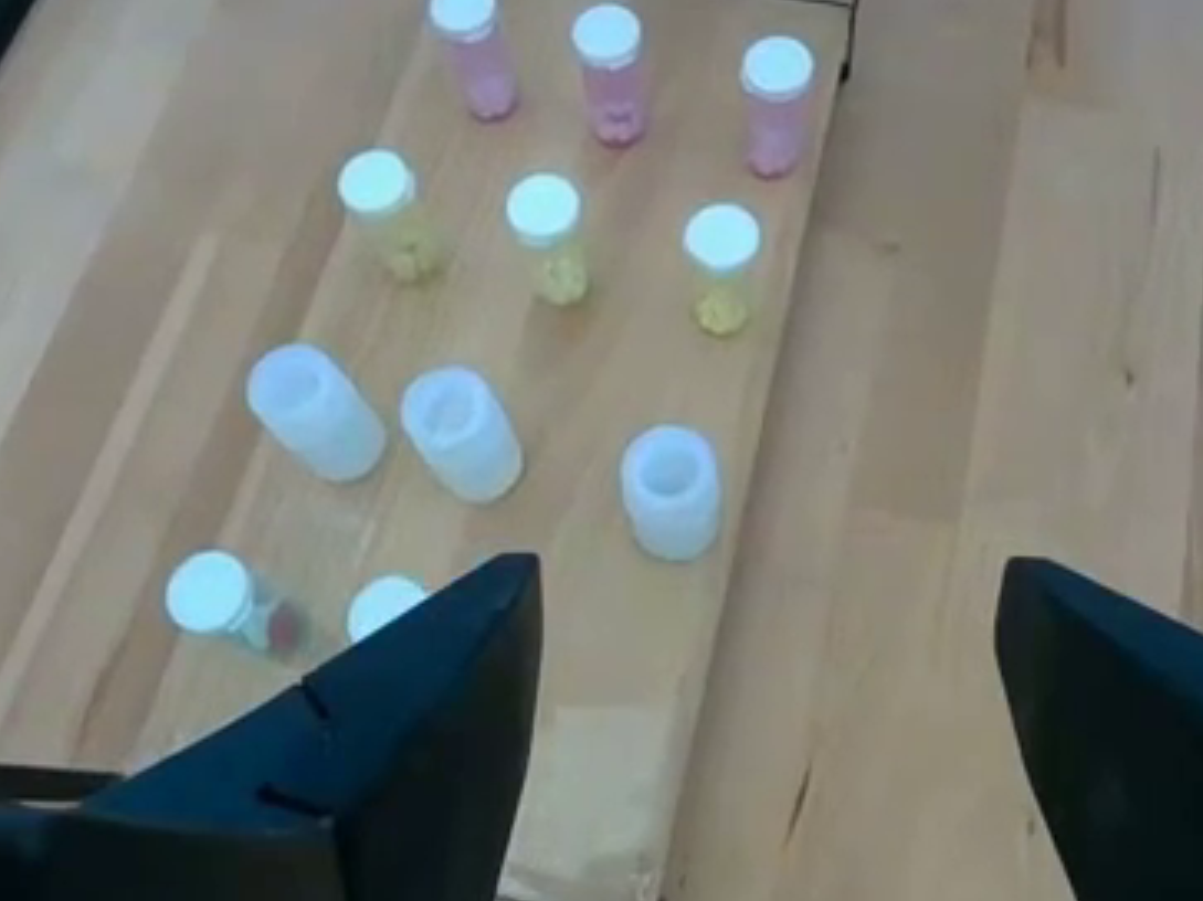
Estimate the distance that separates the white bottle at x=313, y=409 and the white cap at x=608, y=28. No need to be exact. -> Around 188 millimeters.
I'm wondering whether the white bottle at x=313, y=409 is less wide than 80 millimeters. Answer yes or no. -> Yes.
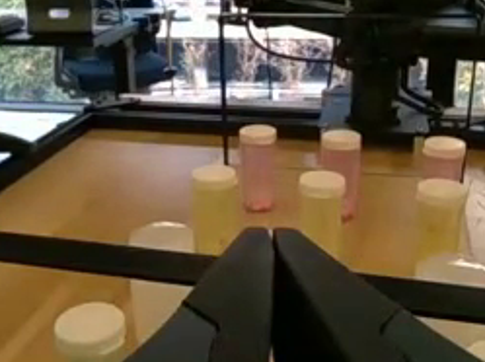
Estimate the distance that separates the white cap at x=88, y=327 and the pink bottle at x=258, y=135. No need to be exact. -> Around 249 millimeters.
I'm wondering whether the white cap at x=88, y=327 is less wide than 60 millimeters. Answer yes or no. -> Yes.
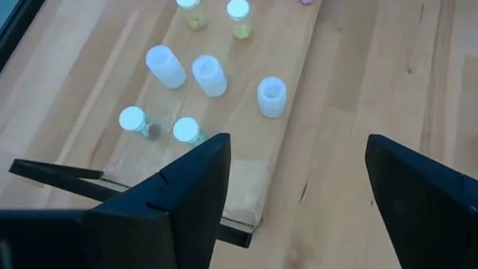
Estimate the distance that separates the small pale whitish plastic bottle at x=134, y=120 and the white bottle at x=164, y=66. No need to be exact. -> Around 70 millimeters.
